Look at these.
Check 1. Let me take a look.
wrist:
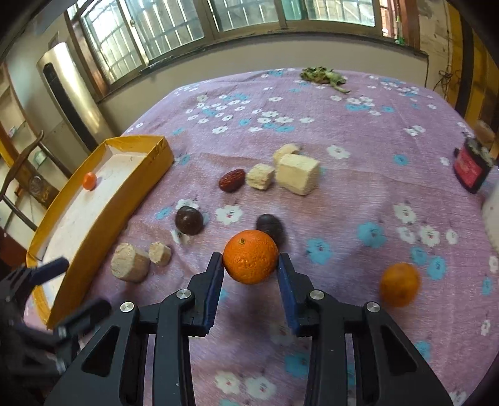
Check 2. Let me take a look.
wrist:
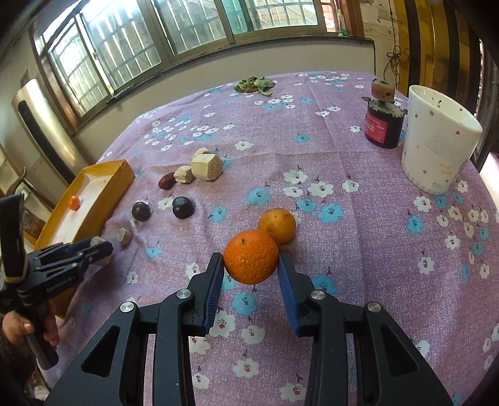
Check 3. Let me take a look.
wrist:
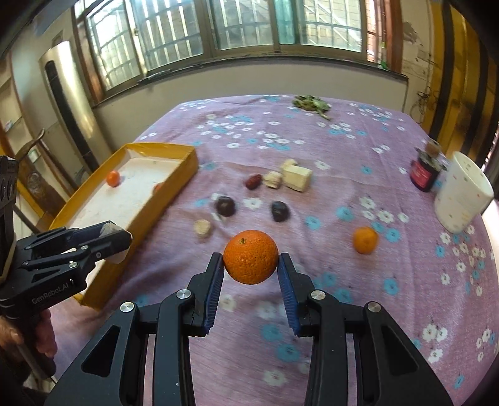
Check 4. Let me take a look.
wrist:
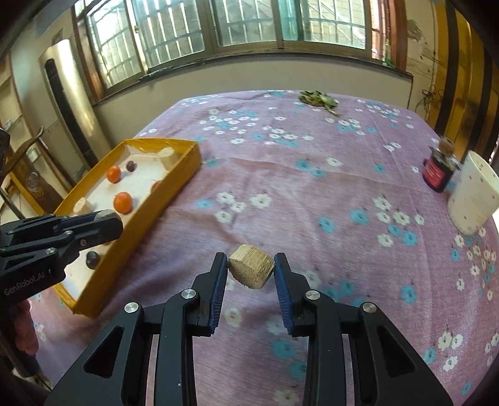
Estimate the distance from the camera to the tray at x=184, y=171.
27.8 cm

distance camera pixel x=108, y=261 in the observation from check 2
19.8 cm

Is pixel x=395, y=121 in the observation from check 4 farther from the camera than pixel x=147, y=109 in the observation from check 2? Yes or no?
no

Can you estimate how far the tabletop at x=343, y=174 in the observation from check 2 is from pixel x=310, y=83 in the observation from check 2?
36.0 cm

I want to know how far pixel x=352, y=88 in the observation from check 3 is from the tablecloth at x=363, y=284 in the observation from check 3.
127.0 cm

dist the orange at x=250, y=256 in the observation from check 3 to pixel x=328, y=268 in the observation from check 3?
12.6 cm

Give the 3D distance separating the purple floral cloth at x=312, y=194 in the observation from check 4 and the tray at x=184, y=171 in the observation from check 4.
18.7 cm

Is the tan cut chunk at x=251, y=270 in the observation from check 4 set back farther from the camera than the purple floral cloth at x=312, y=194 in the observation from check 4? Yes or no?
no

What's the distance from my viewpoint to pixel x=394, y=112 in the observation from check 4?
40.4 cm

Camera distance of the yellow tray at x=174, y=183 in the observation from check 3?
28.7 cm

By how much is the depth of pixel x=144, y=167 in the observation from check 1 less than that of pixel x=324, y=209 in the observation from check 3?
3.2 cm

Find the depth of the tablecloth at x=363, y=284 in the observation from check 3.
17.1 cm

